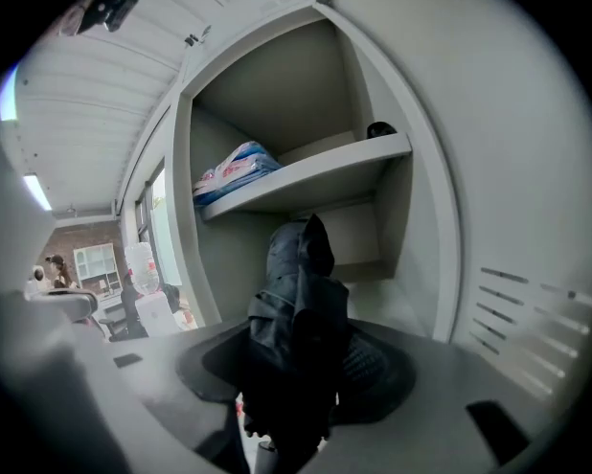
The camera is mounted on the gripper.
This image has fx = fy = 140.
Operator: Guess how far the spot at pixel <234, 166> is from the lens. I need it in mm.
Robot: about 150 millimeters
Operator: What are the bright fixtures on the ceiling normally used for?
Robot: They are used to light up the room.
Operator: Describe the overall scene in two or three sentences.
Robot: A fisheye view shows a pale grey shelving unit with a blue and white plastic-wrapped bundle on a shelf and a large black item in front of it. To the left is a room with a white ceiling, bright lights, a window and a brick wall. Some people can be seen in the background.
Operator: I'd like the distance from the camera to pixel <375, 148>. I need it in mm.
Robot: about 109 millimeters
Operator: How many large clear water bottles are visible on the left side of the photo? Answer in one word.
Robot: One
